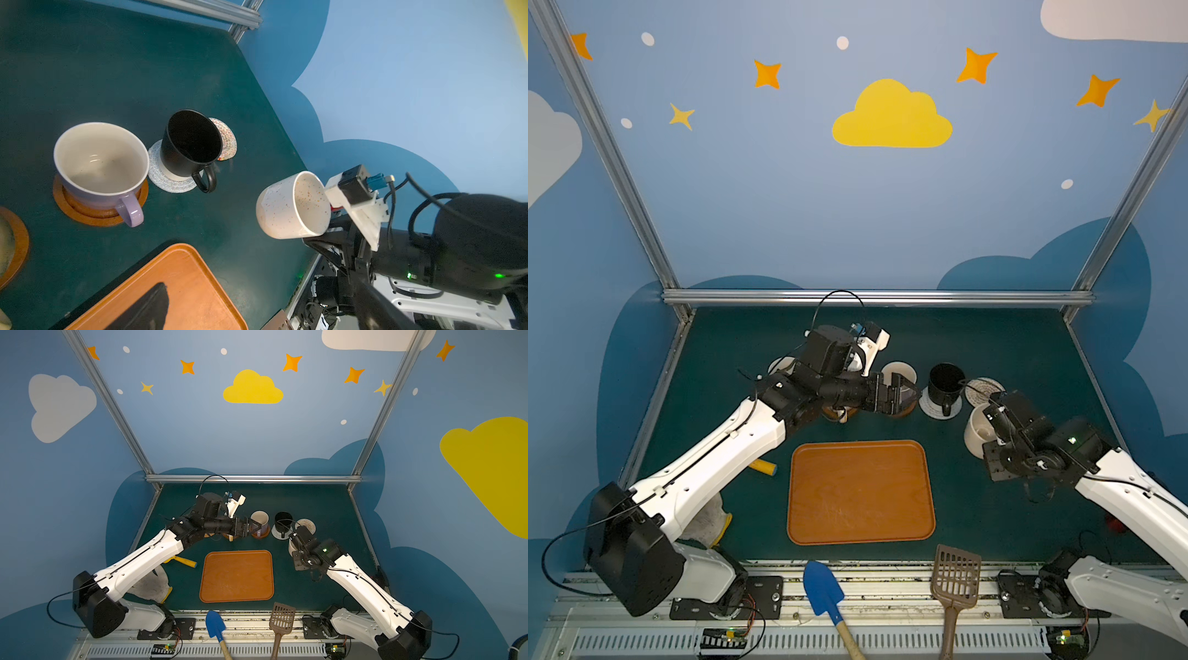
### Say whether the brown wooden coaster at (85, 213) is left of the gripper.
Yes

